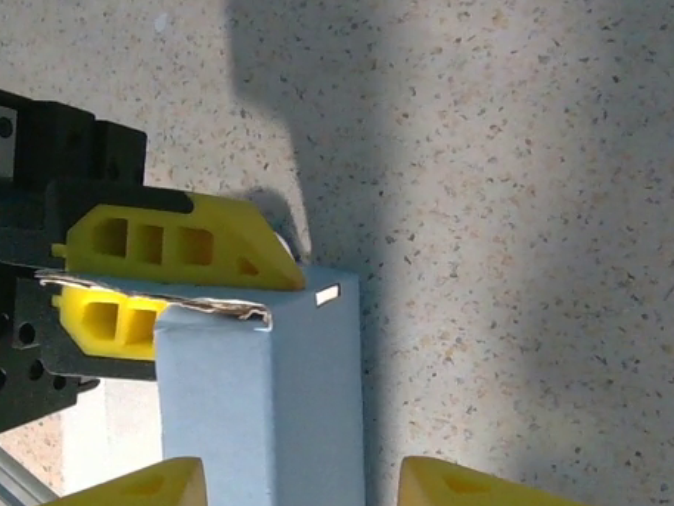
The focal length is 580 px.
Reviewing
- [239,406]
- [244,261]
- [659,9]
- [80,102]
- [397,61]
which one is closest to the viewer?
[239,406]

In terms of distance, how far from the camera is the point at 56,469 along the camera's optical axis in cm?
33.6

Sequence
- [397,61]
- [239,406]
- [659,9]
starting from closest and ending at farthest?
1. [239,406]
2. [659,9]
3. [397,61]

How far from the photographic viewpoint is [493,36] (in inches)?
9.62

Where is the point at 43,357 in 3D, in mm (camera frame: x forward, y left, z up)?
(155, 83, -29)

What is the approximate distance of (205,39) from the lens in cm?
29.4

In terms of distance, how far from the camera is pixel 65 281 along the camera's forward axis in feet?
0.49

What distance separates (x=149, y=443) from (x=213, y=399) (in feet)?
0.68

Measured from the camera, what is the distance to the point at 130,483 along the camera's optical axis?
0.253 ft

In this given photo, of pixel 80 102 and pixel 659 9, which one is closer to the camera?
pixel 659 9

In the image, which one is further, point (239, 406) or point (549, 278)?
point (549, 278)

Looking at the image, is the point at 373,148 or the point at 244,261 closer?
the point at 244,261

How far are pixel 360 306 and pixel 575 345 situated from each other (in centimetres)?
9.0

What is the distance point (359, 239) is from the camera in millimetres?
266

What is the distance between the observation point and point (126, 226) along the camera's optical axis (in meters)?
0.15

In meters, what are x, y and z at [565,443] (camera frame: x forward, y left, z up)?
(0.237, -0.092, -0.077)

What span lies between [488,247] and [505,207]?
18 mm

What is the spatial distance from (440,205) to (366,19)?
0.09 metres

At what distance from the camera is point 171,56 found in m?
0.30

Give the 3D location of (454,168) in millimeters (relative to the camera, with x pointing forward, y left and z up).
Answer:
(251, -50, 36)

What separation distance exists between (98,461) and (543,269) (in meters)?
0.27

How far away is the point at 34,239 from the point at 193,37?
18.1cm

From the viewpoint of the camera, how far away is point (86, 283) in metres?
0.15
